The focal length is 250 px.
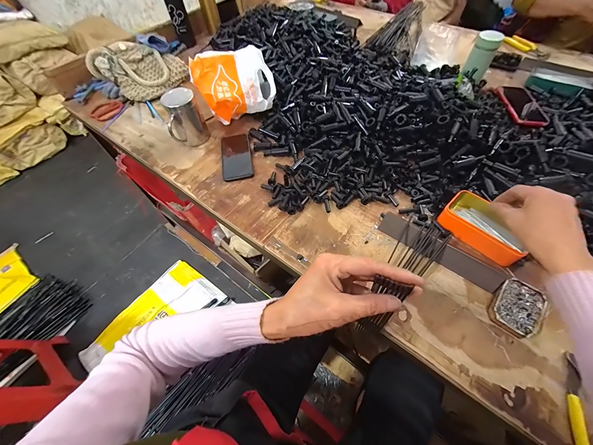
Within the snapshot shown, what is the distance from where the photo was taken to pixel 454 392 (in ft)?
2.979

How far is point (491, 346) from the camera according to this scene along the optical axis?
0.384 metres

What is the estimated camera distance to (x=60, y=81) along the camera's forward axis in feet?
2.476

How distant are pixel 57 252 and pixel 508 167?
1.914 metres

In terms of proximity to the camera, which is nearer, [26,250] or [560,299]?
[560,299]

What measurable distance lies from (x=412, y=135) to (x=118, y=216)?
5.030 feet

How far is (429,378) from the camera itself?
0.430 metres

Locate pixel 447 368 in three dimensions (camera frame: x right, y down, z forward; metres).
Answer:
(0.226, 0.219, 0.374)

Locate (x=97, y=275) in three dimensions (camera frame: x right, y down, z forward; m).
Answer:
(-1.018, 0.270, 1.285)

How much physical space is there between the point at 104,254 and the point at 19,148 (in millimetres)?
966

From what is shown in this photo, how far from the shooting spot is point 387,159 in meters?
0.577

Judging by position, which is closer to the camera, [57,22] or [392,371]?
[392,371]

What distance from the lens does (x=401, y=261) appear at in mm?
452

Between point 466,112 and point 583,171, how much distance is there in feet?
0.774

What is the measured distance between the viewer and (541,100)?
67.0 cm

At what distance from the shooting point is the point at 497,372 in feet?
1.194

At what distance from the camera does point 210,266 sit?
1282 mm

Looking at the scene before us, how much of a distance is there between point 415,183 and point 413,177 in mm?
18

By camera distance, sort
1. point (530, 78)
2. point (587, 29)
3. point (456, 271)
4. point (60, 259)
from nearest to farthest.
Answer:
1. point (456, 271)
2. point (530, 78)
3. point (587, 29)
4. point (60, 259)

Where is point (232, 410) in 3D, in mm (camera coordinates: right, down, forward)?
(-110, 326, 435)

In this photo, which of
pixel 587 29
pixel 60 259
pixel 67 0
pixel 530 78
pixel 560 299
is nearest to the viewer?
pixel 560 299

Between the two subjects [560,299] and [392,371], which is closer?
[560,299]

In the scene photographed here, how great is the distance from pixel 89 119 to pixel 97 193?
0.942 m
